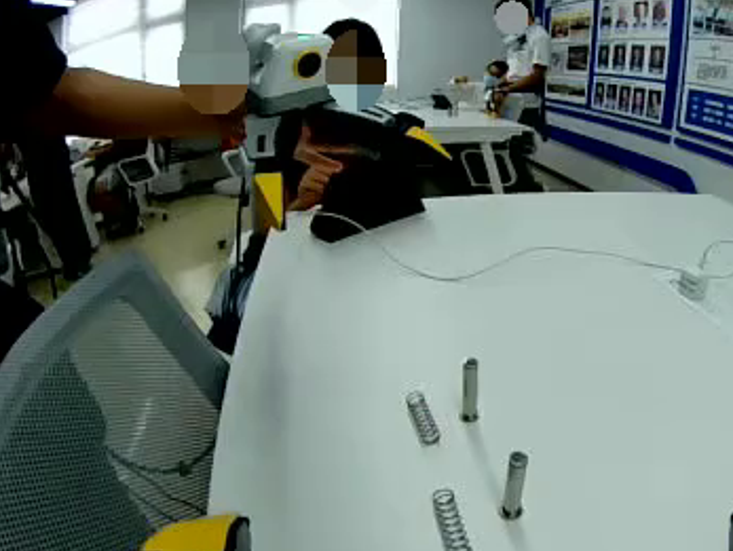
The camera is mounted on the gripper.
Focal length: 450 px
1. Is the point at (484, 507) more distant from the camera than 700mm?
no
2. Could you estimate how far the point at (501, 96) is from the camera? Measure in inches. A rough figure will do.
104in
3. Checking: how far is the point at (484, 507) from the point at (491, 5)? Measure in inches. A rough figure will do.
199in
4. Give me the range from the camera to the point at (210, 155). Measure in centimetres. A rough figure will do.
454cm
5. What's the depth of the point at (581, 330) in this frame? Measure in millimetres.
451mm
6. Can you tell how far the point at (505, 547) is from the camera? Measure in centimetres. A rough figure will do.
24cm
